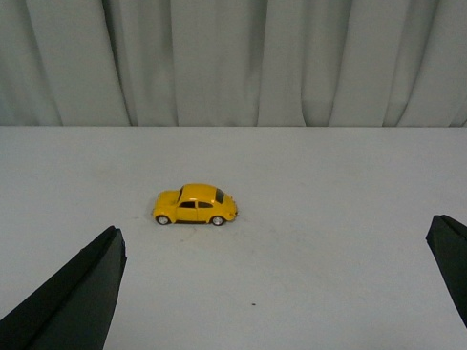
Question: What's the fingertip-to-target distance if the target is the yellow beetle toy car at pixel [201, 203]?
Answer: The gap from the gripper tips to the yellow beetle toy car at pixel [201, 203] is around 343 millimeters.

